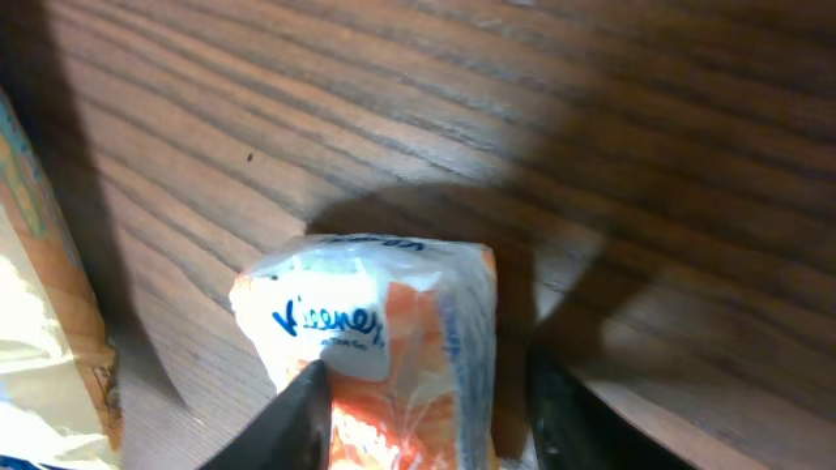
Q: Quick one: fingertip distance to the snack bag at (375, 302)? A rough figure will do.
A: 3 cm.
